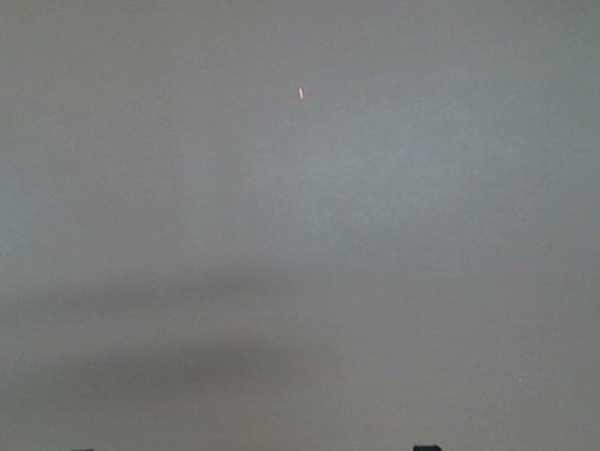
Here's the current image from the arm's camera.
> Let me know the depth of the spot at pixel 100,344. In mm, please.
611
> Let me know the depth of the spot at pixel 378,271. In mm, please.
613
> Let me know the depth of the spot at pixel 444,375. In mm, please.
616
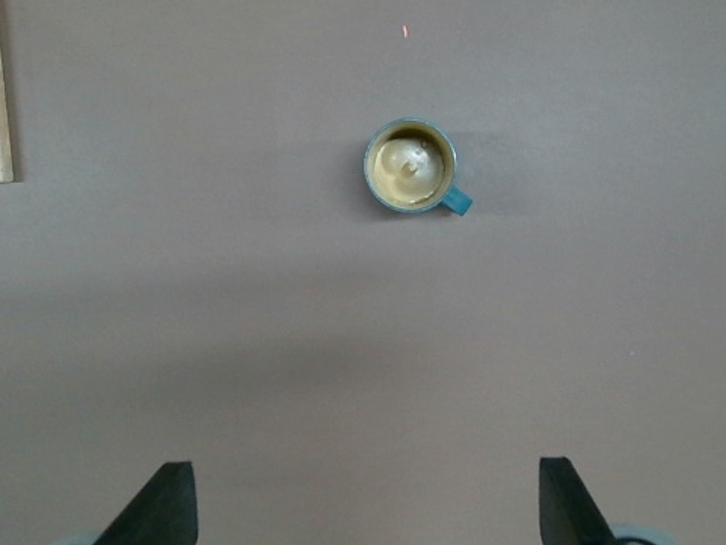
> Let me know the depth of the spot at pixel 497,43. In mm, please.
580
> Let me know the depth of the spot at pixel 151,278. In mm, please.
642
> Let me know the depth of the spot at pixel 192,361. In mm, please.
651
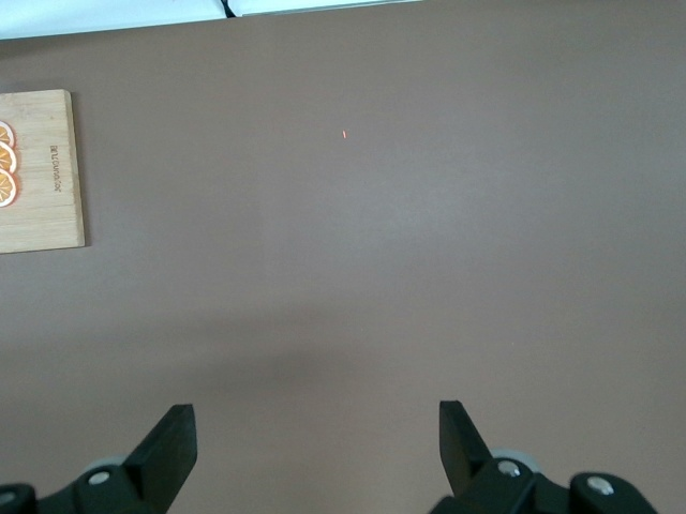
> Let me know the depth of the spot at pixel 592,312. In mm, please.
640
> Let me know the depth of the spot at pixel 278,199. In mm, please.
640
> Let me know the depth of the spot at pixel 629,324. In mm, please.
640
